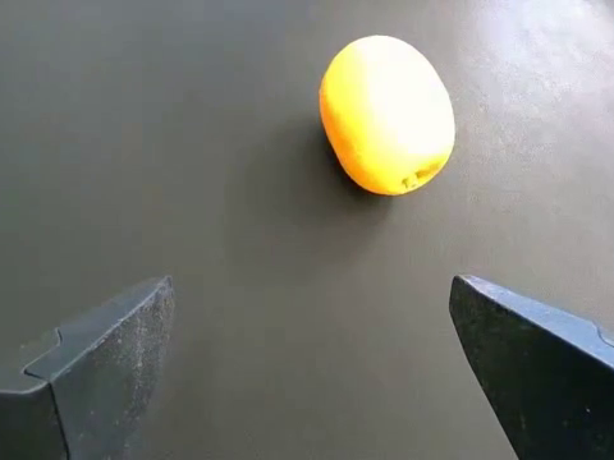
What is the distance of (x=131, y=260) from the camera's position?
178 millimetres

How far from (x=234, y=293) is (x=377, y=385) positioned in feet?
0.24

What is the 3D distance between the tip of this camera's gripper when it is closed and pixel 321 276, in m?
0.09

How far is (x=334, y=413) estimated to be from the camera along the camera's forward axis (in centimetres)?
17.1

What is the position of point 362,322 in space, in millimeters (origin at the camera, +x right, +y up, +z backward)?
(25, -42, -190)

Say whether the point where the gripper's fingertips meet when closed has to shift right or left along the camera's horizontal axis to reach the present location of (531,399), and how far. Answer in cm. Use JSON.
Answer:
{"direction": "right", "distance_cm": 3.8}

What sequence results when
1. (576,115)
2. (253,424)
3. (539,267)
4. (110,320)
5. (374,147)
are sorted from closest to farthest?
1. (110,320)
2. (253,424)
3. (374,147)
4. (539,267)
5. (576,115)

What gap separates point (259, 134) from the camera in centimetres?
22.2

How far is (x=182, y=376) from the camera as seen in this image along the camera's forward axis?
0.16 meters

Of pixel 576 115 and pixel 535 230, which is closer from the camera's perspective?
pixel 535 230

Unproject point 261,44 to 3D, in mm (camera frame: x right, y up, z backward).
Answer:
(-28, 113, -252)

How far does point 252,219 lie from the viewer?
0.20m

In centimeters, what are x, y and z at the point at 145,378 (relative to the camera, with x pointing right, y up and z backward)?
(-3.5, -3.2, -8.7)

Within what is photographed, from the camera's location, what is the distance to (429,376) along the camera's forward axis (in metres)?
0.19

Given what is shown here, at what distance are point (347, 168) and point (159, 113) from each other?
4.03 inches

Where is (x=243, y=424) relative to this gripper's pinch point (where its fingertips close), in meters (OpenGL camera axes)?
(-0.030, -0.058, -0.052)

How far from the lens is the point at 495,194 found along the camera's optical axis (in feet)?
0.78

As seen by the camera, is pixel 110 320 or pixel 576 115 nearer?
pixel 110 320

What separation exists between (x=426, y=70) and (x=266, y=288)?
4.81 inches

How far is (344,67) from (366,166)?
4.8 cm

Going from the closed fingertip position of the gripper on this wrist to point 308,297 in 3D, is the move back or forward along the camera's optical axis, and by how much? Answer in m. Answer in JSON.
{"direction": "forward", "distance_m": 0.080}

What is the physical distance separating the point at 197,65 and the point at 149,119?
0.05m

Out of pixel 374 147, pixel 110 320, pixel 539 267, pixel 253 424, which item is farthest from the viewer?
pixel 539 267

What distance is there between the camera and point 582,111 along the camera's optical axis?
0.938 ft

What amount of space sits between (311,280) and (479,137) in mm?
143

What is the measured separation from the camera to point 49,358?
2.44 inches

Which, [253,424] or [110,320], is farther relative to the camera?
[253,424]
